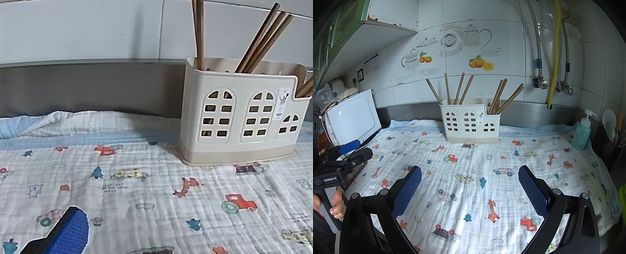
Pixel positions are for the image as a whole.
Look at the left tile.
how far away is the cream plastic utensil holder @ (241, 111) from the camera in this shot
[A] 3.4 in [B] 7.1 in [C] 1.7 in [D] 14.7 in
[D] 14.7 in
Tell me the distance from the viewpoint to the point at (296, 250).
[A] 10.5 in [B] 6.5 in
[A] 10.5 in
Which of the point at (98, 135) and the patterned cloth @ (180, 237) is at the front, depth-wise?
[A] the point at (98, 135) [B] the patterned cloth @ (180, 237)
[B] the patterned cloth @ (180, 237)
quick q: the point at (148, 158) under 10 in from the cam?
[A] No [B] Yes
[A] No
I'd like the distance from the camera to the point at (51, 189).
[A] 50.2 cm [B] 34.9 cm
[B] 34.9 cm
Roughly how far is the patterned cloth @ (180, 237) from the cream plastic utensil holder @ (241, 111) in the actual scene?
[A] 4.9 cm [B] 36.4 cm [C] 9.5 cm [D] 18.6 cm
[D] 18.6 cm
